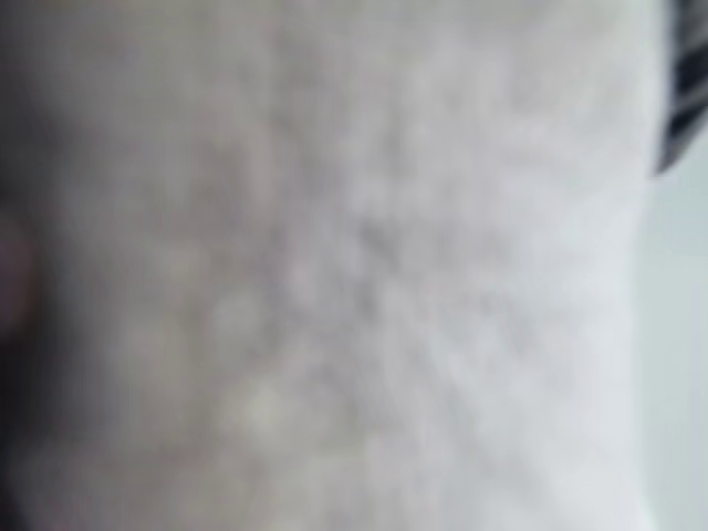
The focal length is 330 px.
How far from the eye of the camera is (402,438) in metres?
0.070

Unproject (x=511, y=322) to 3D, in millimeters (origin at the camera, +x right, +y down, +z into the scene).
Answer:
(34, 11, 77)

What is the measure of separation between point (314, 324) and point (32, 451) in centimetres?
9.9

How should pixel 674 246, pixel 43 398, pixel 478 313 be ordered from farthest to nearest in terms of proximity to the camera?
pixel 674 246 → pixel 478 313 → pixel 43 398

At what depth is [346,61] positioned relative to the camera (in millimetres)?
61

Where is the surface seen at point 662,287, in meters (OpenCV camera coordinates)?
(0.135, 0.005, 0.150)

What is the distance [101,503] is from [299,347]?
0.221 feet

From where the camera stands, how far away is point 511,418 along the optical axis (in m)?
0.078

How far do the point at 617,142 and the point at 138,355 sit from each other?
115mm

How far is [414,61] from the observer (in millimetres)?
65

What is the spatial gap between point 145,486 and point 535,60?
11.3 cm

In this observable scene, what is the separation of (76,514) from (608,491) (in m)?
0.154

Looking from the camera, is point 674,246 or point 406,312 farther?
point 674,246

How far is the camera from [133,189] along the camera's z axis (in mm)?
100

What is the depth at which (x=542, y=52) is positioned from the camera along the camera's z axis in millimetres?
73

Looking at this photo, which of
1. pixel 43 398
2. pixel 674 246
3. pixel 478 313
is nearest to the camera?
pixel 43 398

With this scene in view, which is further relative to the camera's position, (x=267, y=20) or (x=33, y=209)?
(x=33, y=209)

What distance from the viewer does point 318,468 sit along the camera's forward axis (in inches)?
2.55

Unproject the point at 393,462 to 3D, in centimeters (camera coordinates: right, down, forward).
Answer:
(0.6, 3.9, 6.9)

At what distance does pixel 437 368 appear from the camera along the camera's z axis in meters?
0.072

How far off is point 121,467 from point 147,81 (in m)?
0.079

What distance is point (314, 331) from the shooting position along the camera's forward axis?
0.062m

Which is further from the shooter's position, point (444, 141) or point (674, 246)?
point (674, 246)
